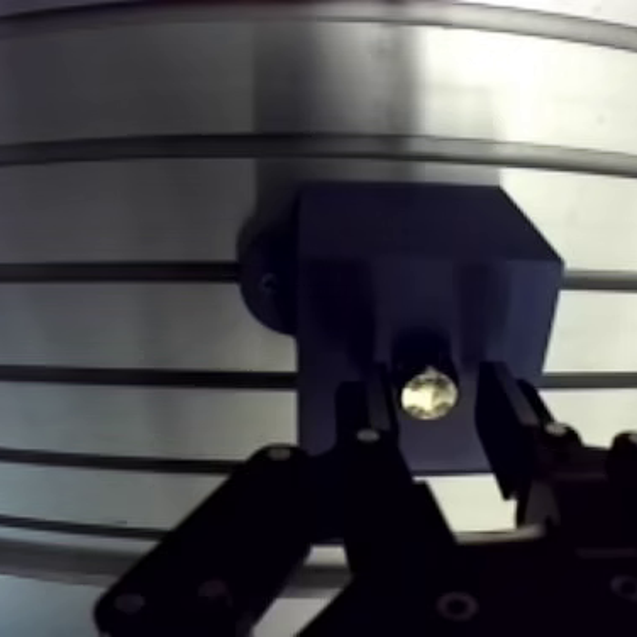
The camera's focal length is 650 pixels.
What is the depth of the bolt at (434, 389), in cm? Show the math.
Actual span ~ 1.6 cm
Edge pixels: (410, 414), (448, 376)
Span in the image = sqrt((448 - 410)**2 + (414 - 376)**2) = 54 px
Distance = focal length * actual span / span in the image = 650 * 1.6 / 54 = 19.3 cm
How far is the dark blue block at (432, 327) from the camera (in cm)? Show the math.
Actual span ~ 7.2 cm
Edge pixels: (297, 327), (549, 327)
Span in the image = 549 - 297 = 252 px
Distance = focal length * actual span / span in the image = 650 * 7.2 / 252 = 18.6 cm
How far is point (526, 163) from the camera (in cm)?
23.2
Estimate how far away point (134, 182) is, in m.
0.230
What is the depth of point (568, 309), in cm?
25.8
